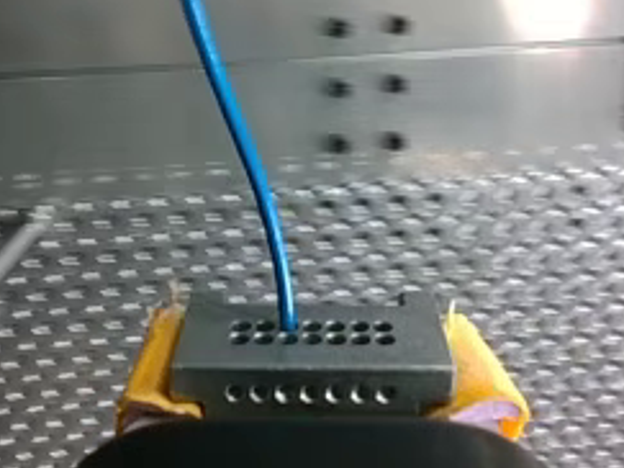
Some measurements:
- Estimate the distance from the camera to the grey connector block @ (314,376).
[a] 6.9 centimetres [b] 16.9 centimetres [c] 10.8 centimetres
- c
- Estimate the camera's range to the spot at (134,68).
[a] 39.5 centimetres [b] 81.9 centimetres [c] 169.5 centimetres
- a
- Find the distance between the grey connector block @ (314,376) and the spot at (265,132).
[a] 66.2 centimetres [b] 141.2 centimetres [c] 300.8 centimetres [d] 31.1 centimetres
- d
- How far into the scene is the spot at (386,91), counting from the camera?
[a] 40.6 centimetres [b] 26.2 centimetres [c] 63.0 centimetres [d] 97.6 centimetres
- a
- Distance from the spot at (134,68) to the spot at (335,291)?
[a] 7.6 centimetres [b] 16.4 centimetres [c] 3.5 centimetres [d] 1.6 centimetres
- b
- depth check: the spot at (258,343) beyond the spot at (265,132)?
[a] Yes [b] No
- b
